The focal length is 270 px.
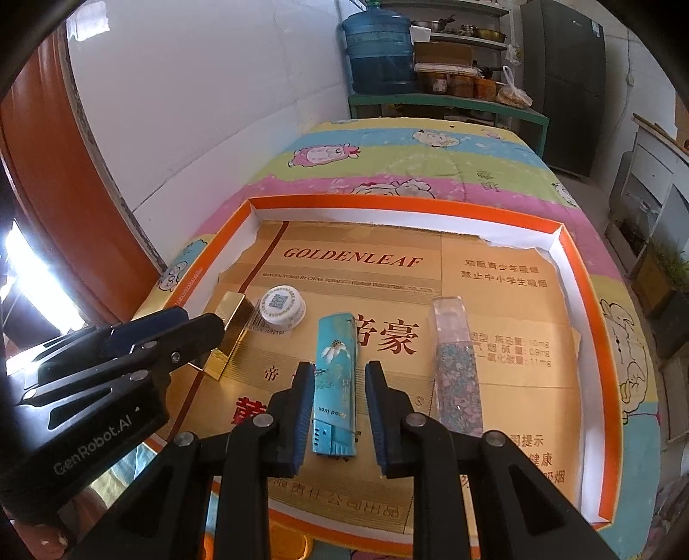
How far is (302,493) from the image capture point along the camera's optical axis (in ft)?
0.355

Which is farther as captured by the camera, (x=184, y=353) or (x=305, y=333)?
(x=305, y=333)

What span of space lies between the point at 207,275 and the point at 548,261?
11.41 inches

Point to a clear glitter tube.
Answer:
(457, 366)

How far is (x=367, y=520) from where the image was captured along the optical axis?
9.5cm

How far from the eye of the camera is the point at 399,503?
0.099m

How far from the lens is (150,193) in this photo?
21.7 centimetres

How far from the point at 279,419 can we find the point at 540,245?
0.776 feet

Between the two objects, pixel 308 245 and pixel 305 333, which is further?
pixel 308 245

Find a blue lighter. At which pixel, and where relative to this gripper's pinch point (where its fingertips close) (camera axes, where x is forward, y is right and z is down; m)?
(335,388), offset (0.001, -0.004, 0.008)

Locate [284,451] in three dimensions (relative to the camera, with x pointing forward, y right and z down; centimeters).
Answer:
(6.6, -1.6, 4.3)

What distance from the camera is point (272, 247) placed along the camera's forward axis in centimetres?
23.3

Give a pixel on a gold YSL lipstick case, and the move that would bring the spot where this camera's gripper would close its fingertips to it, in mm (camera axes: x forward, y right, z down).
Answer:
[230,332], offset (33, -74, -16)

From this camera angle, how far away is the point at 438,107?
128.5 centimetres

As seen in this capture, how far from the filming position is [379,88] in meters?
0.771

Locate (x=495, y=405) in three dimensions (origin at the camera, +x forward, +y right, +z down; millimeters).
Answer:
(120, 84, 57)

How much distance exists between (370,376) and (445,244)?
0.146 meters

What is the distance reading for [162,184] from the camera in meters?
0.230

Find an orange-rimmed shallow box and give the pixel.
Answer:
(577,267)

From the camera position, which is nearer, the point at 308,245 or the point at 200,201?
the point at 308,245

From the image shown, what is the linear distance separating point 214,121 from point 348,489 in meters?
0.425

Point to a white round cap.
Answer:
(281,307)
